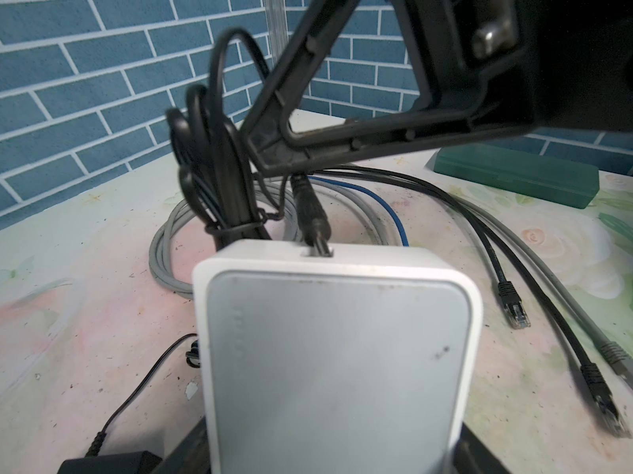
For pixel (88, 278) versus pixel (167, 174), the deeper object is pixel (167, 174).
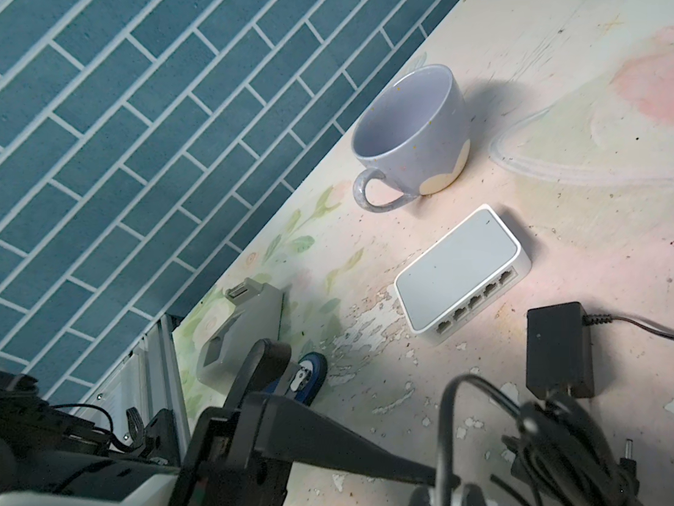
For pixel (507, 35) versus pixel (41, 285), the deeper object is pixel (41, 285).
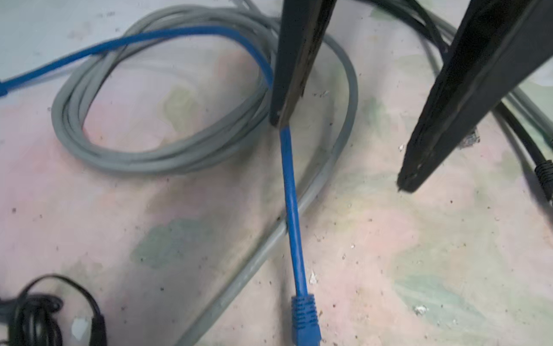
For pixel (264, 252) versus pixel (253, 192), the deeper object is pixel (253, 192).
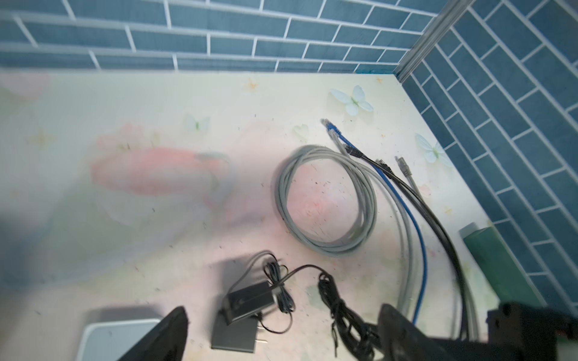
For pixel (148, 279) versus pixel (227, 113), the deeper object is pixel (227, 113).
